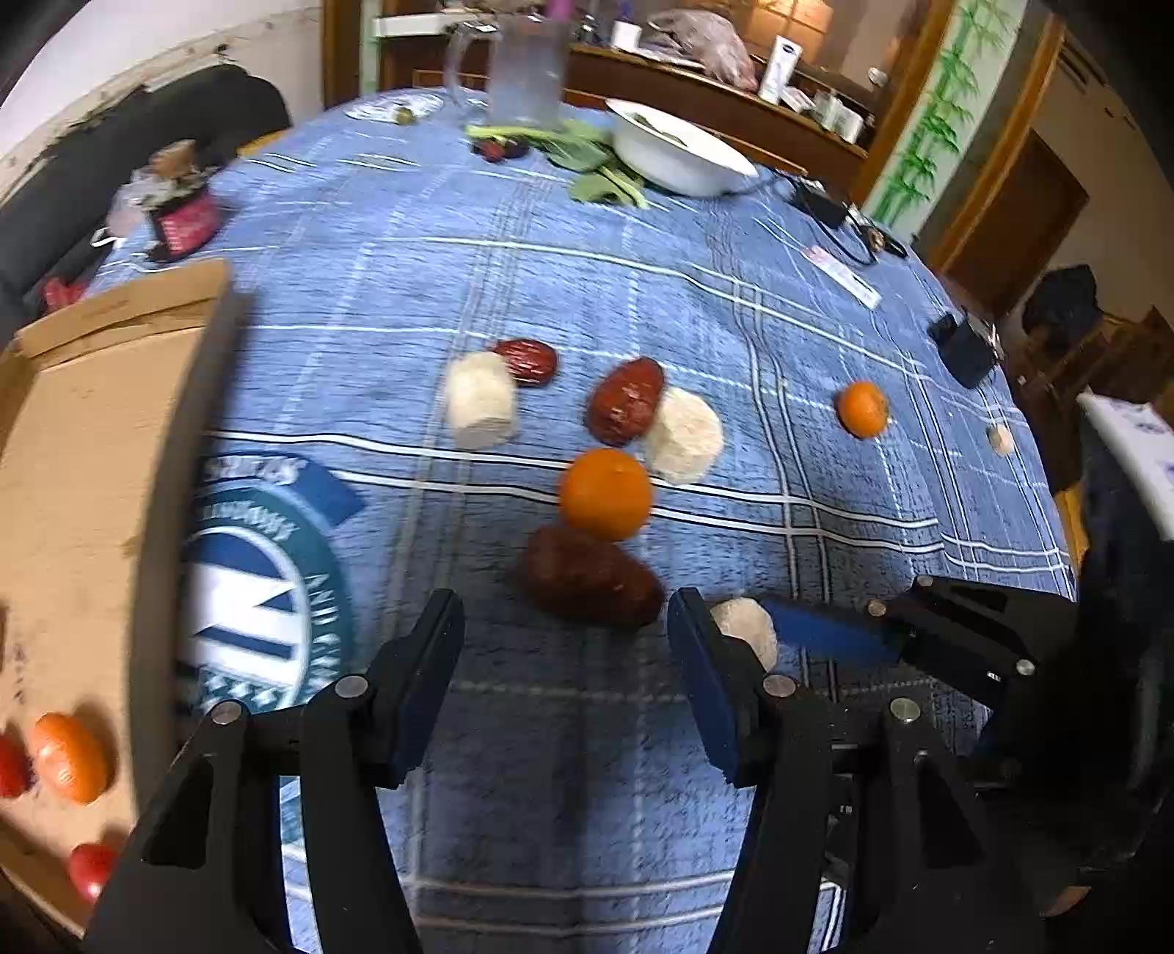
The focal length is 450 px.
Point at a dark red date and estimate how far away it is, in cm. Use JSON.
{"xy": [588, 577], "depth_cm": 13.0}
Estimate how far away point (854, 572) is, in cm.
17.4
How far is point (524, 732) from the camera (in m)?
0.12
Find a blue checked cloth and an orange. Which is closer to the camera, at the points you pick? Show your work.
Blue checked cloth: at (588, 243), depth ≈ 26.2 cm
Orange: at (606, 494), depth ≈ 14.8 cm
Depths: 14.8 < 26.2
Closer to the camera: orange
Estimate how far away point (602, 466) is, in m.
0.15
